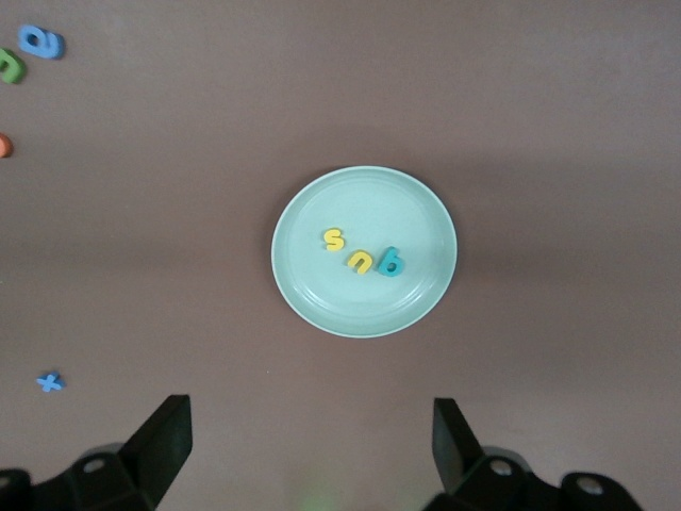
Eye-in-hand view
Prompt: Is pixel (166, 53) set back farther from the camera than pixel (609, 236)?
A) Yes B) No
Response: B

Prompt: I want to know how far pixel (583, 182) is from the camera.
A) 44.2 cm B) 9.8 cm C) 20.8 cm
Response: A

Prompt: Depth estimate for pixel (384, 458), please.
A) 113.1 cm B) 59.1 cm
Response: B

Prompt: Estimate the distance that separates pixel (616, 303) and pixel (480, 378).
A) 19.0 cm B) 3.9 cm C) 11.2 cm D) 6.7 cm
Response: A

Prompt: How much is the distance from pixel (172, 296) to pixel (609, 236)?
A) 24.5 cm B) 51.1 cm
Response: B

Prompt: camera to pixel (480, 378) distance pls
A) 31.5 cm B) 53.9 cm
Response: B

